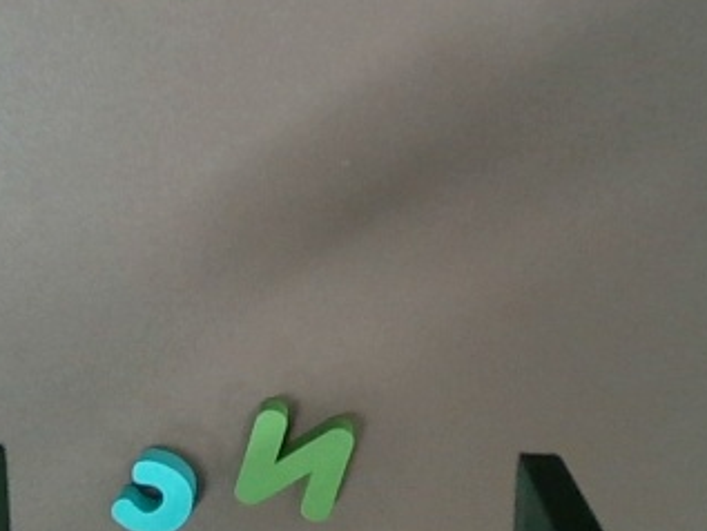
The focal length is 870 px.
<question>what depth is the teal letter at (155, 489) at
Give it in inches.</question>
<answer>10.7 in.</answer>
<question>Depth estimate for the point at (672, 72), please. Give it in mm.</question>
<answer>238 mm.</answer>
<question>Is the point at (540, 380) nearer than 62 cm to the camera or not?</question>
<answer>Yes.</answer>
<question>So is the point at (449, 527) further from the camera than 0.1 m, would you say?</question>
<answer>Yes.</answer>
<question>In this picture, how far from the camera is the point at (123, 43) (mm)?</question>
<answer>228 mm.</answer>
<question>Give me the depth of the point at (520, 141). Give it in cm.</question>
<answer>24.2 cm.</answer>
